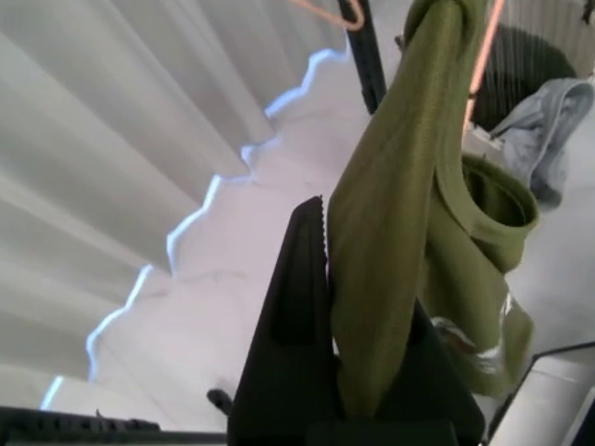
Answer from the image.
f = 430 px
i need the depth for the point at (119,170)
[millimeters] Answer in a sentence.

The depth of the point at (119,170) is 1174 millimeters.

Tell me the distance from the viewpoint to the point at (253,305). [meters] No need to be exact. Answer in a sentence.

The estimated depth of the point at (253,305) from the camera is 1.25 meters.

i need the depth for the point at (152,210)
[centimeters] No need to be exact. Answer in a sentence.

The point at (152,210) lies at roughly 133 centimeters from the camera.

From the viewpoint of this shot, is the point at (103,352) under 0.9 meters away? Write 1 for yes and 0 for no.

0

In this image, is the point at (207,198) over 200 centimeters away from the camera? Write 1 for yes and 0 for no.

0

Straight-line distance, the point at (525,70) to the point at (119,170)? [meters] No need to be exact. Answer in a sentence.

Between the point at (525,70) and the point at (119,170), the distance is 1.09 meters.

